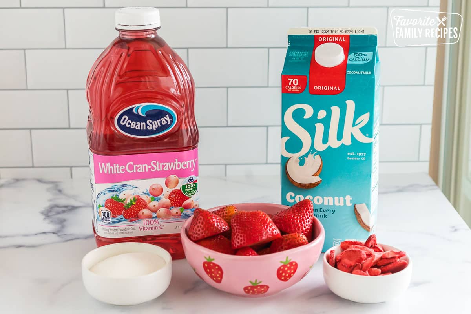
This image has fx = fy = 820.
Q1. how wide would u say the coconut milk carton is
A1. 4.1 in.

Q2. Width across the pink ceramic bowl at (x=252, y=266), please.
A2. 4.9 in.

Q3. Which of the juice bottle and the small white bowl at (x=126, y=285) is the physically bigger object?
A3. The juice bottle.

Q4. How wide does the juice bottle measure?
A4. 4.7 in.

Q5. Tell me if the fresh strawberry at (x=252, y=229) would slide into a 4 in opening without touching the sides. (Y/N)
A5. Y.

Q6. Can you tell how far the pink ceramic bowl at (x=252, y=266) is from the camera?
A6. 31.2 in.

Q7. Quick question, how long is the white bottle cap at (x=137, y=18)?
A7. 1.9 in.

